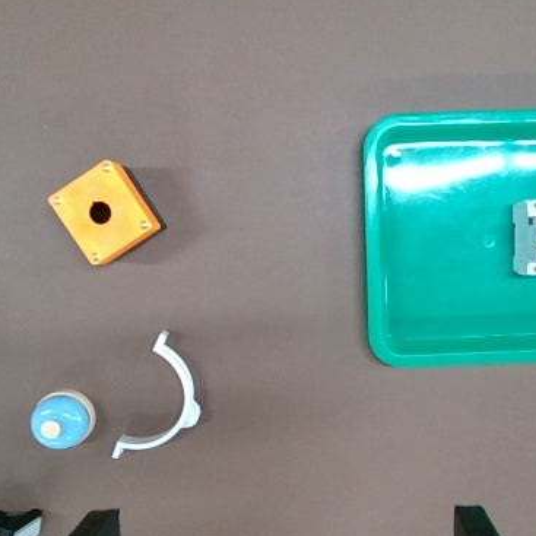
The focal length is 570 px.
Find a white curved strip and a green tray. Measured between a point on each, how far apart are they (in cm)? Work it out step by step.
White curved strip: at (190, 415), depth ≈ 61.9 cm
Green tray: at (446, 174), depth ≈ 60.7 cm
Difference across the image ≈ 38.1 cm
Depth difference = 61.9 - 60.7 = 1.2 cm
Total distance = √(difference across the image² + depth difference²) = √(38.1² + 1.2²) = 38.1 cm
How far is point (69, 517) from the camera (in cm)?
65.1
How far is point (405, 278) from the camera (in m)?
0.621
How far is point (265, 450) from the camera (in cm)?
64.5
